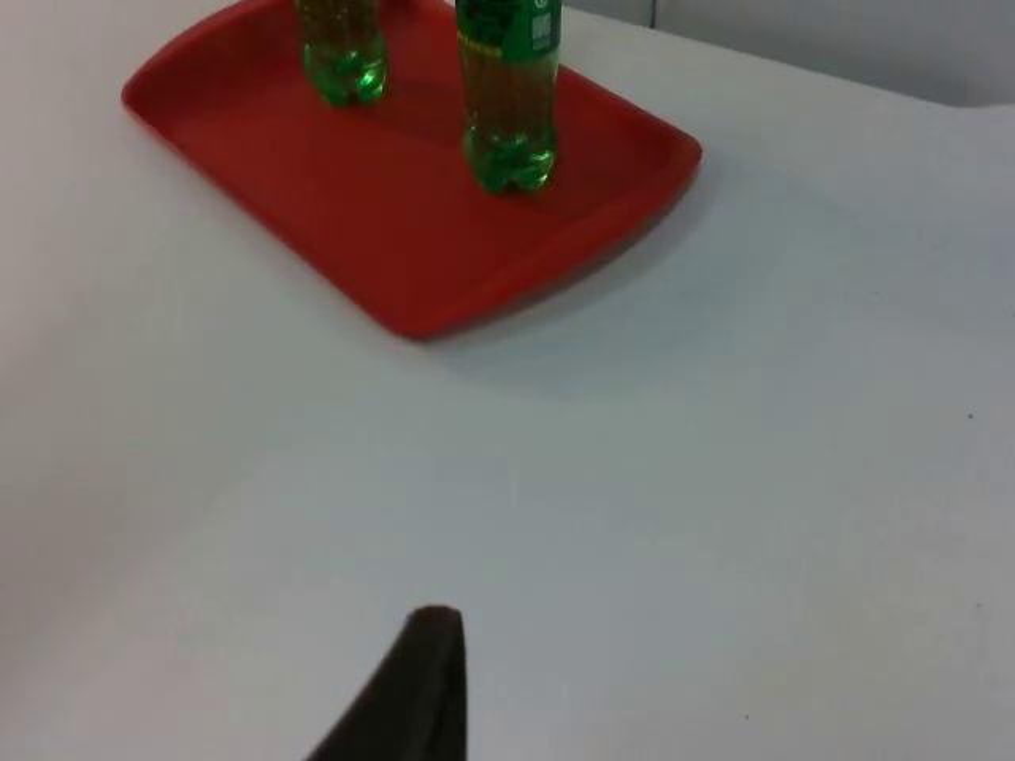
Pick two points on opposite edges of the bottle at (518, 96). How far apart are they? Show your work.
Physical span ~ 5.4 cm
Opposite edges: (465, 96), (554, 96)
Apparent span = 554 - 465 = 89 px
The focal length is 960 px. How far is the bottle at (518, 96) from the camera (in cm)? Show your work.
Distance = focal length * physical span / apparent span = 960 * 5.4 / 89 = 58.2 cm
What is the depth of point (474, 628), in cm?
42.5
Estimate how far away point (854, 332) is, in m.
0.538
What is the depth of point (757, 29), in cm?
74.7
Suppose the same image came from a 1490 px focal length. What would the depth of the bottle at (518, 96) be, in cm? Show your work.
Distance = focal length * physical span / apparent span = 1490 * 5.4 / 89 = 90.4 cm
